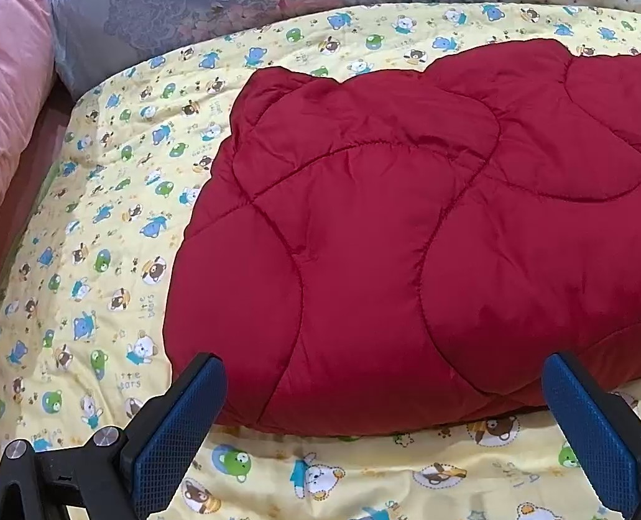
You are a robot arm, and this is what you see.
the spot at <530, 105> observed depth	22.4 cm
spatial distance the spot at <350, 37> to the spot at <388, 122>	31.9 cm
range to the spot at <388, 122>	24.4 cm
